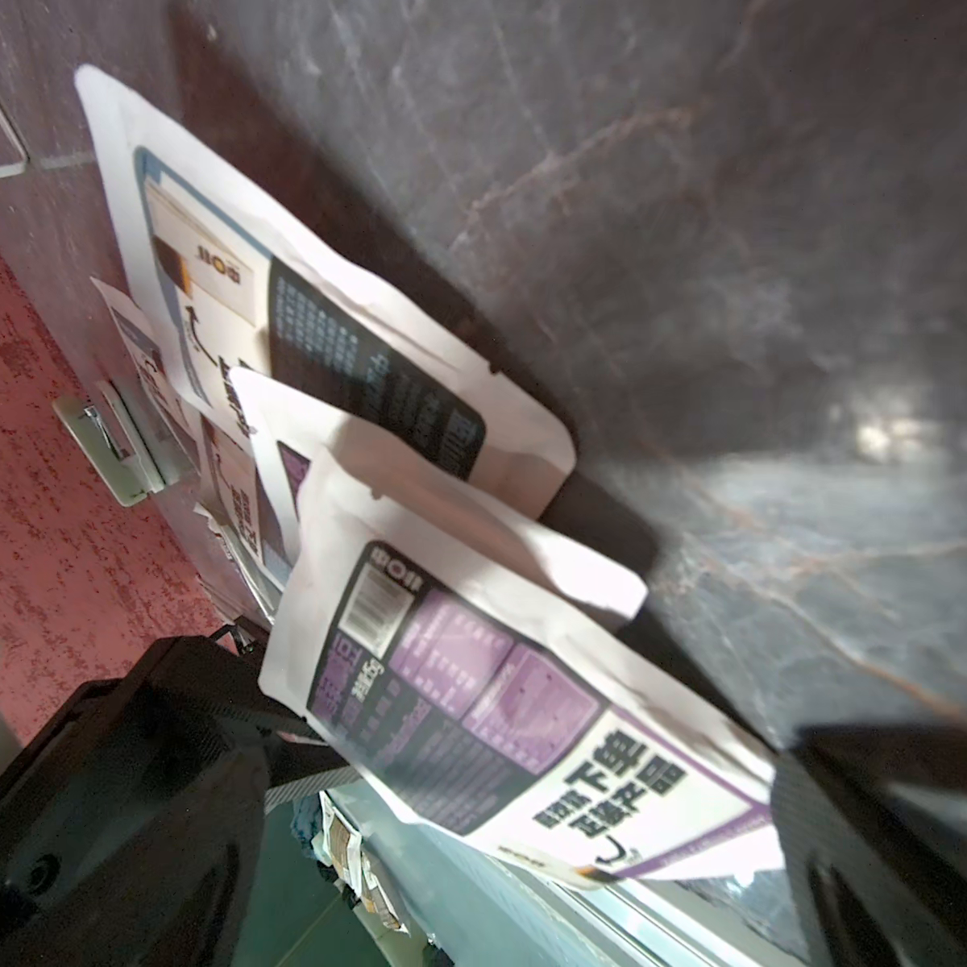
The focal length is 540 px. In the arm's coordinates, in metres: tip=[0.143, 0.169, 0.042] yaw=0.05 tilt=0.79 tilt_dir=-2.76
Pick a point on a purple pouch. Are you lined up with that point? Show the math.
Purple pouch: at (483, 720)
Where the gripper would land if lowered straight down: (567, 721)
Offset right in the image ~ -0.015 m
Offset up in the image ~ -0.008 m
Image right, in the arm's axes = (cos(yaw), sin(yaw)) = (cos(0.05), sin(0.05)) = (0.999, 0.050)
Image up, in the arm's axes = (-sin(yaw), cos(yaw)) = (-0.050, 0.999)
Move = offset right * image right + offset up * image up = -0.015 * (0.999, 0.050) + (-0.008) * (-0.050, 0.999) = (-0.015, -0.009) m
New position = tip + move = (0.143, 0.169) + (-0.015, -0.009) = (0.128, 0.160) m
Length of the move = sqrt((-0.015)**2 + (-0.009)**2) = 0.017 m
Lined up (within 0.02 m)? 0.017 < 0.02, so yes
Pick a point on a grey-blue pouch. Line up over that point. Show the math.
Grey-blue pouch: at (332, 336)
Where the gripper would land if lowered straight down: (567, 721)
Offset right in the image ~ -0.072 m
Offset up in the image ~ 0.049 m
Image right, in the arm's axes = (cos(yaw), sin(yaw)) = (cos(0.05), sin(0.05)) = (0.999, 0.050)
Image up, in the arm's axes = (-sin(yaw), cos(yaw)) = (-0.050, 0.999)
Move = offset right * image right + offset up * image up = -0.072 * (0.999, 0.050) + 0.049 * (-0.050, 0.999) = (-0.074, 0.045) m
New position = tip + move = (0.143, 0.169) + (-0.074, 0.045) = (0.069, 0.214) m
Length of the move = sqrt((-0.074)**2 + 0.045**2) = 0.087 m
Lined up before moving (within 0.02 m)? 0.087 >= 0.02, so no
